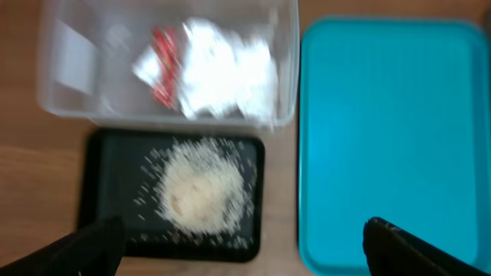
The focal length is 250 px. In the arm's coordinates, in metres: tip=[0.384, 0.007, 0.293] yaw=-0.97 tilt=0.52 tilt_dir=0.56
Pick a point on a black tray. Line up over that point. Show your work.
Black tray: at (120, 148)
Going straight down, the gripper lands at: (240, 172)
Offset right in the picture ≈ -0.197 m
Offset up in the picture ≈ 0.037 m
Picture right, in the arm's axes = (cos(yaw), sin(yaw)) = (cos(-0.97), sin(-0.97)) = (0.565, -0.825)
Picture up, in the arm's axes = (-sin(yaw), cos(yaw)) = (0.825, 0.565)
Move = offset right · picture right + offset up · picture up = -0.197 · (0.565, -0.825) + 0.037 · (0.825, 0.565) = (-0.081, 0.183) m
New position = tip + move = (0.384, 0.007) + (-0.081, 0.183) = (0.303, 0.190) m
Distance to move = √((-0.081)² + 0.183²) = 0.200 m
Already lined up (within 0.02 m)? 0.200 ≥ 0.02, so no
